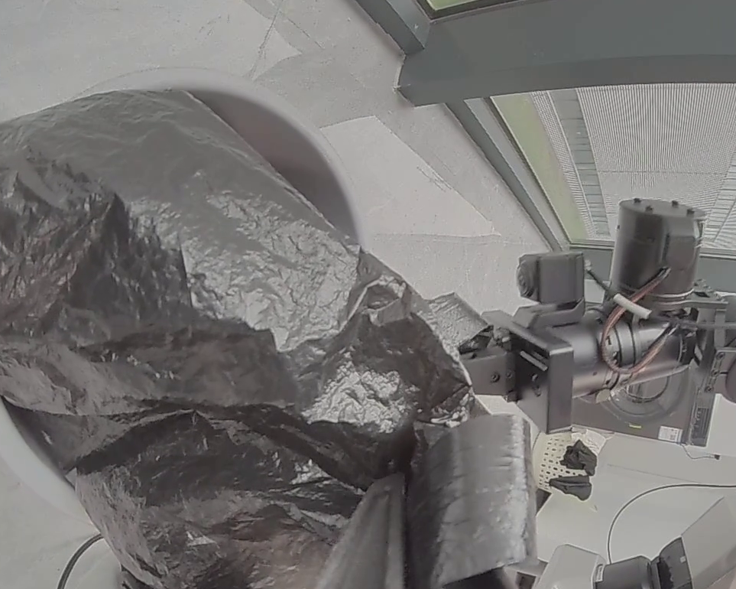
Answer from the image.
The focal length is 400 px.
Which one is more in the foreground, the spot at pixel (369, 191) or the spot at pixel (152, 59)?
The spot at pixel (152, 59)
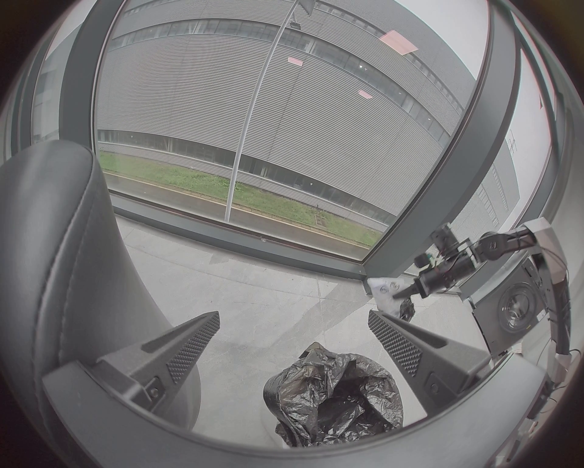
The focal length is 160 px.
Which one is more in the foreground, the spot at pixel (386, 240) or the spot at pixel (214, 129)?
The spot at pixel (214, 129)
